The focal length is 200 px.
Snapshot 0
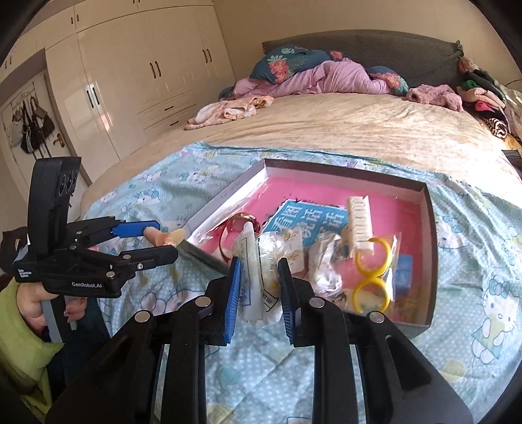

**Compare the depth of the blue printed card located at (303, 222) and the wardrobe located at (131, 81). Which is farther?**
the wardrobe

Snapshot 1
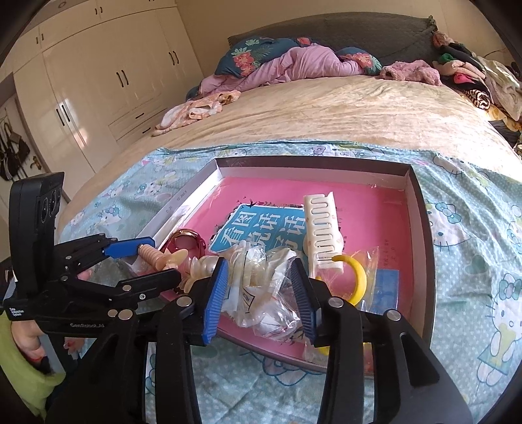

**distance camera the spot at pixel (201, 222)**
26.6 centimetres

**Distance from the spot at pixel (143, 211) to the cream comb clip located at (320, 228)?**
33.4 centimetres

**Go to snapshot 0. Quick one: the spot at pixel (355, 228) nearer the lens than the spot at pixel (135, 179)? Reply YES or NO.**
YES

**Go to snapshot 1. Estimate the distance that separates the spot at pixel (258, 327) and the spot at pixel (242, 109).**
83.0 centimetres

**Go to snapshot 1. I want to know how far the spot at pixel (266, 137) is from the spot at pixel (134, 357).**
44.9 centimetres

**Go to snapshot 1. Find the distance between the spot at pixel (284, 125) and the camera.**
45.9 centimetres

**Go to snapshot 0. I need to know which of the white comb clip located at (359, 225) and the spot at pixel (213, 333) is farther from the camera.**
the white comb clip located at (359, 225)

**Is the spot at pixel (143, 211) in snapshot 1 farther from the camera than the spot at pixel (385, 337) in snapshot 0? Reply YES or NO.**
YES

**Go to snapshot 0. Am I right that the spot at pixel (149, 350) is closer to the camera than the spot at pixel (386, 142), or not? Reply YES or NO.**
YES

